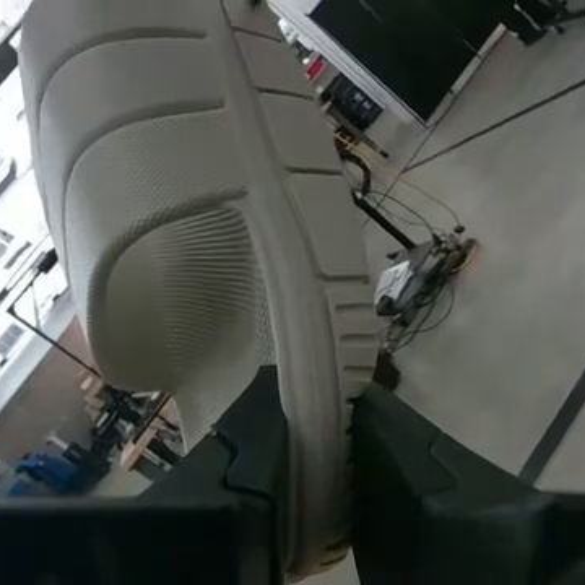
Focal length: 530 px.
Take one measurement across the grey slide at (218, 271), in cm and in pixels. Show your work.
True size ≈ 6.0 cm
Opposite edges: (81, 317), (359, 226)
Size in pixels = sqrt((359 - 81)^2 + (317 - 226)^2) = 293 px
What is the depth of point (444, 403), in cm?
222.1
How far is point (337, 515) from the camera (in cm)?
8.6
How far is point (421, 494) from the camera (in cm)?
6.1
